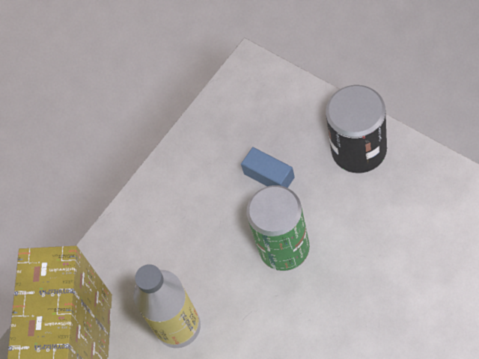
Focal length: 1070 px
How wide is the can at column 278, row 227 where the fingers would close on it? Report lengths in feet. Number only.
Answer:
0.2
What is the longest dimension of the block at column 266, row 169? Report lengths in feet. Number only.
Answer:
0.2
